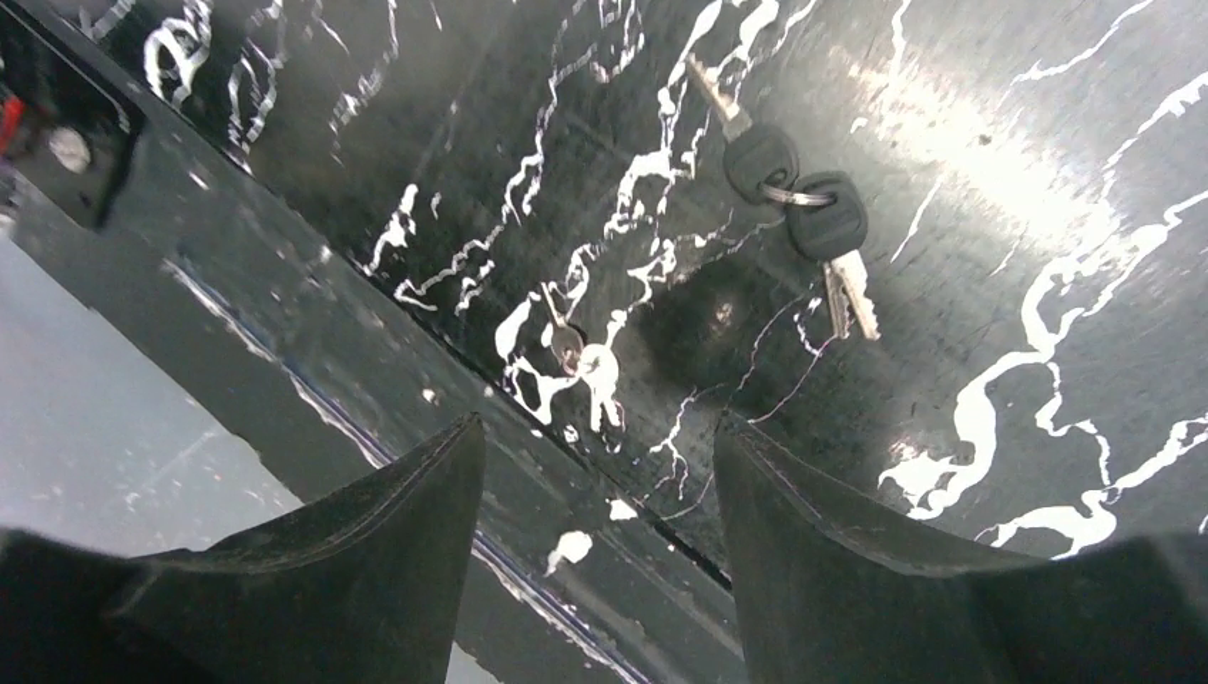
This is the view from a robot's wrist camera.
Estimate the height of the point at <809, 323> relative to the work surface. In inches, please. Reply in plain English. Its height is 0.0 in.
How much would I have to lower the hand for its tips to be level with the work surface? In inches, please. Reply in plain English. The tips are 3.4 in up.
